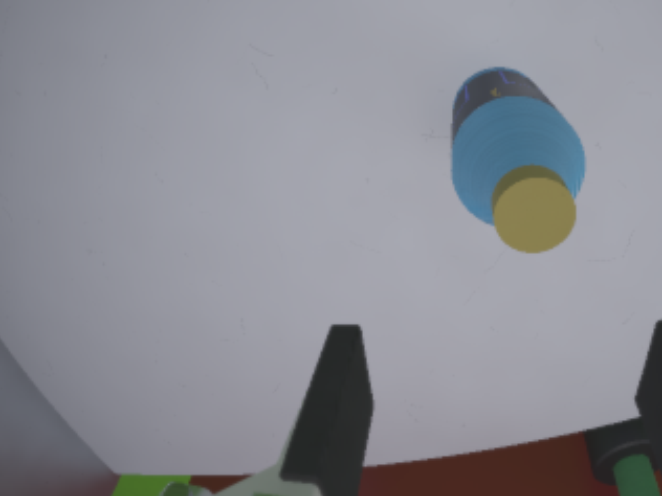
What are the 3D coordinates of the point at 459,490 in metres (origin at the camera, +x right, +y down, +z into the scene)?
(0.166, 0.346, 0.597)

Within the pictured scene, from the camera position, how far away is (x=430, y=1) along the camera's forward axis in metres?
0.263

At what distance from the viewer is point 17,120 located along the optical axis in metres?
0.379

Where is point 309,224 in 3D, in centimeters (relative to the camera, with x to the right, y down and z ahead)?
(-1.7, -1.7, 36.2)

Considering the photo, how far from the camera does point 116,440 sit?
1.999 feet

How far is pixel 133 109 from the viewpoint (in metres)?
0.348

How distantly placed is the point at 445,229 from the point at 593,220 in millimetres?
110

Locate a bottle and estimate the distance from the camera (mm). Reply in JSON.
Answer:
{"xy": [510, 147], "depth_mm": 171}

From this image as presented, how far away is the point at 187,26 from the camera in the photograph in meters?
0.306

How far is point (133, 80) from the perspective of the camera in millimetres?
335

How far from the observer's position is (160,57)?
0.322 meters

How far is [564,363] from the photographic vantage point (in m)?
0.375
